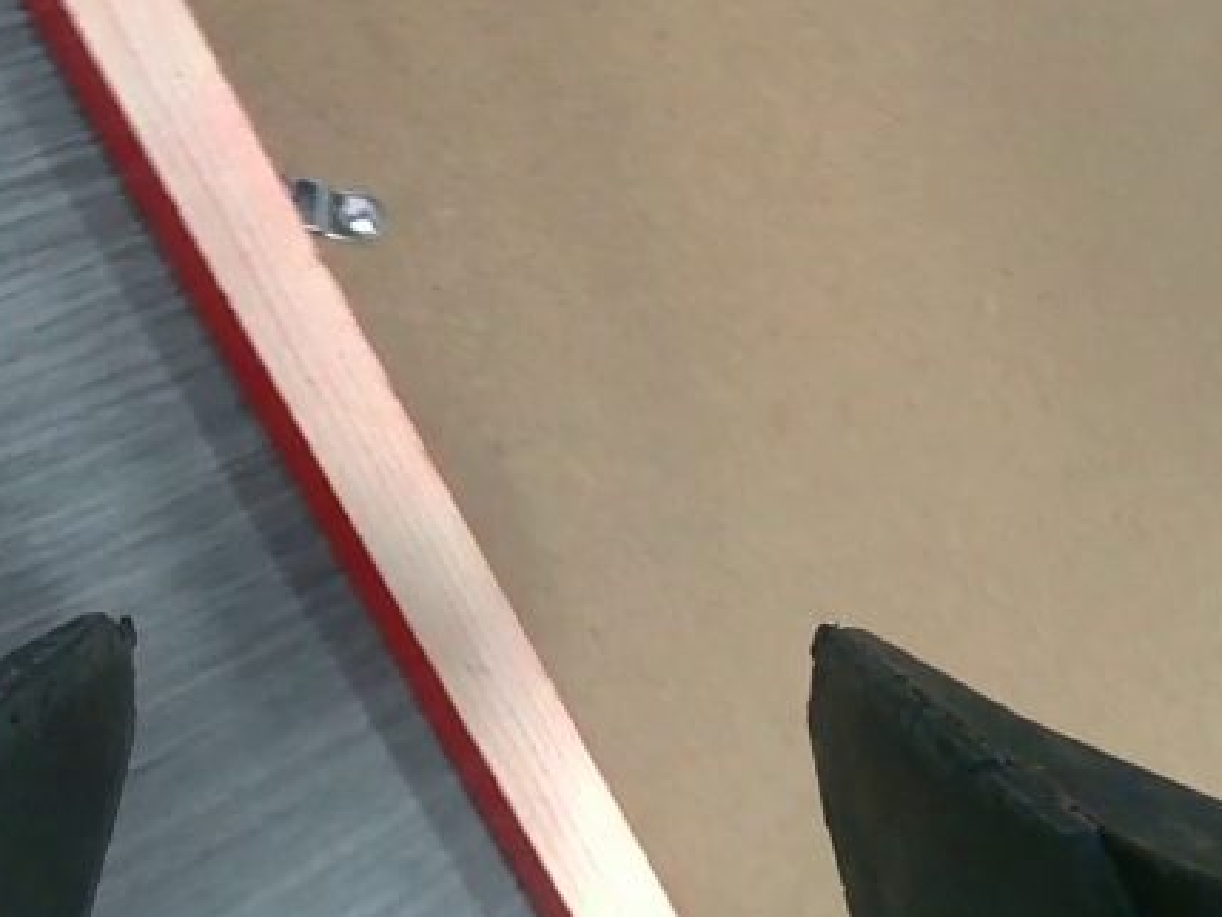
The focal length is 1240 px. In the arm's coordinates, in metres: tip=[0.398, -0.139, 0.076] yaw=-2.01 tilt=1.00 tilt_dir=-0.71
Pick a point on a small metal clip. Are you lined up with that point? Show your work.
Small metal clip: at (343, 212)
Spot straight below the gripper: (342, 635)
Offset right in the picture ≈ -0.005 m
Offset up in the picture ≈ 0.065 m
Picture right, in the arm's axes = (cos(yaw), sin(yaw)) = (cos(-2.01), sin(-2.01)) = (-0.425, -0.905)
Picture up, in the arm's axes = (-sin(yaw), cos(yaw)) = (0.905, -0.425)
Move = offset right × picture right + offset up × picture up = -0.005 × (-0.425, -0.905) + 0.065 × (0.905, -0.425) = (0.061, -0.023) m
New position = tip + move = (0.398, -0.139) + (0.061, -0.023) = (0.459, -0.162) m
Length of the move = √(0.061² + (-0.023)²) = 0.065 m
Lined up (within 0.02 m)? 0.065 ≥ 0.02, so no
